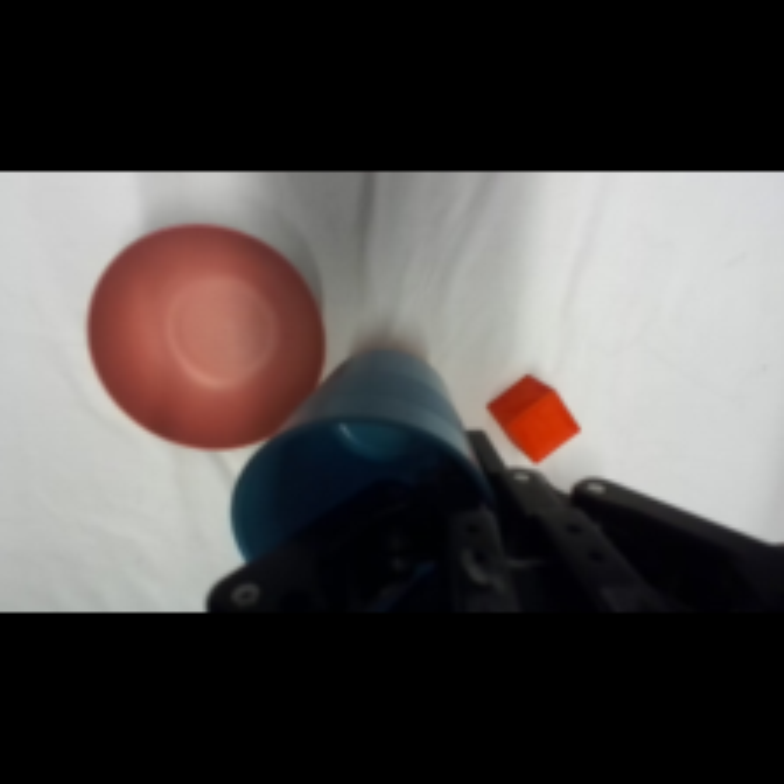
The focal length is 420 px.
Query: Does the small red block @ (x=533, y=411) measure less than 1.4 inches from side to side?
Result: no
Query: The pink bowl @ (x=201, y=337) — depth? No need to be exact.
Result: ~37 centimeters
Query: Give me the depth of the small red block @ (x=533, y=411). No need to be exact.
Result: ~40 centimeters
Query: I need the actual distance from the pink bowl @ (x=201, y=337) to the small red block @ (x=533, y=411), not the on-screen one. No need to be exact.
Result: ~31 centimeters
